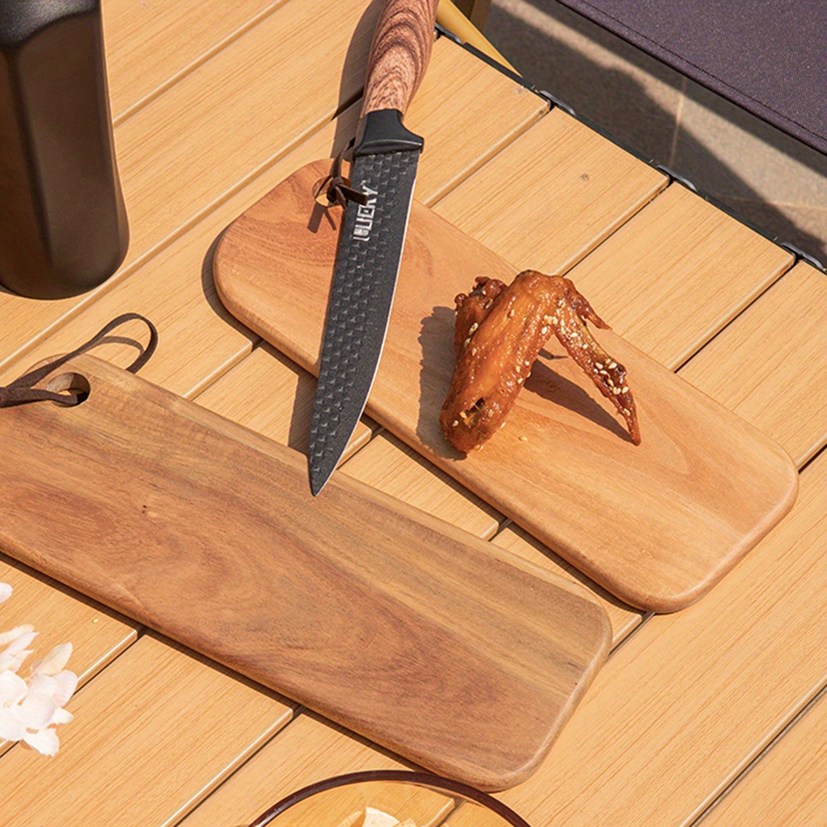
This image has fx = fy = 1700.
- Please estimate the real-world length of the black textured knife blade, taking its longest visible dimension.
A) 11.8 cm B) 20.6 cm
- B) 20.6 cm
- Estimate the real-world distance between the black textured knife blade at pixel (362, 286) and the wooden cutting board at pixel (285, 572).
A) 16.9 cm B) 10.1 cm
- A) 16.9 cm
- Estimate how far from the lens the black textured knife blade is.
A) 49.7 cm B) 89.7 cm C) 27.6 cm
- B) 89.7 cm
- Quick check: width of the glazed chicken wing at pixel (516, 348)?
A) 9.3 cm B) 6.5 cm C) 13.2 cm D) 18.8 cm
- A) 9.3 cm
